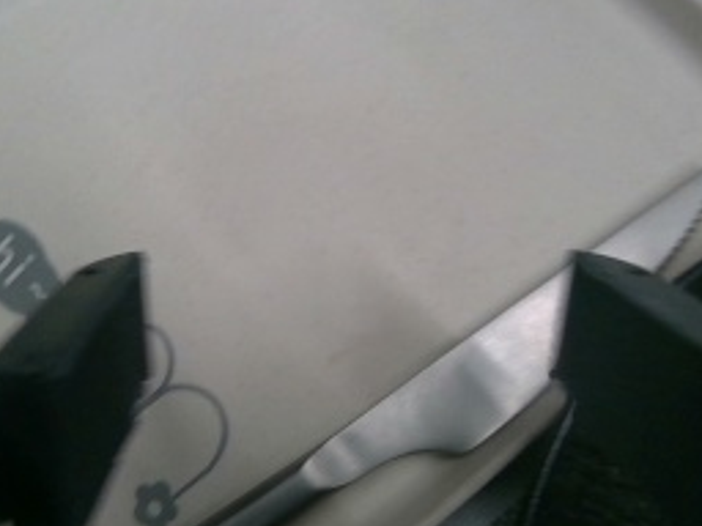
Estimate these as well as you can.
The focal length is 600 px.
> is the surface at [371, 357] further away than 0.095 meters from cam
Yes.
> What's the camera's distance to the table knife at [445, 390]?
0.150 meters.
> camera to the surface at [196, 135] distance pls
0.164 meters.
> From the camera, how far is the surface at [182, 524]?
0.143 meters.
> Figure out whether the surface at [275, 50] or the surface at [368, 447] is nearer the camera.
The surface at [368, 447].
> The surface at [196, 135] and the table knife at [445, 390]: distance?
0.095 meters.
